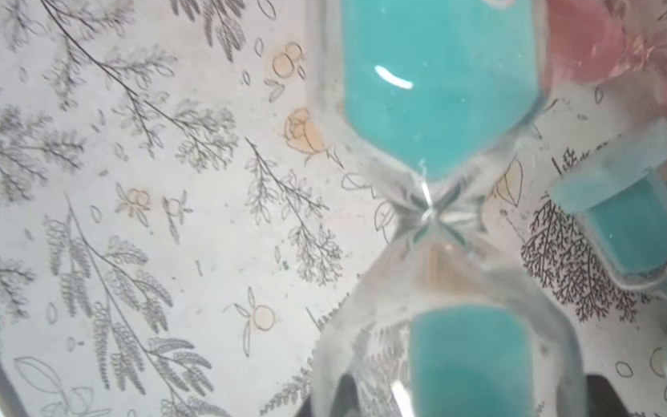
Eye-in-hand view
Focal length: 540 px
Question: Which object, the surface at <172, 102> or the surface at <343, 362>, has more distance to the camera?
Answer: The surface at <172, 102>.

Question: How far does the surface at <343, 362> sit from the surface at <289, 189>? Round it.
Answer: 0.13 m.

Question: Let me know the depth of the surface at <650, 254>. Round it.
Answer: 0.16 m.

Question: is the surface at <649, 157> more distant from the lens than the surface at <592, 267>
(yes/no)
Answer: No.

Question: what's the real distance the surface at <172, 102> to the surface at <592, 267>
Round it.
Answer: 0.17 m.

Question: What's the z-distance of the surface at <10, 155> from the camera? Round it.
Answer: 0.25 m.

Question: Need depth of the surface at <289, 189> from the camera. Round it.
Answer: 0.22 m.

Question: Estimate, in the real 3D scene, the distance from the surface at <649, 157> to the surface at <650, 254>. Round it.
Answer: 0.03 m.

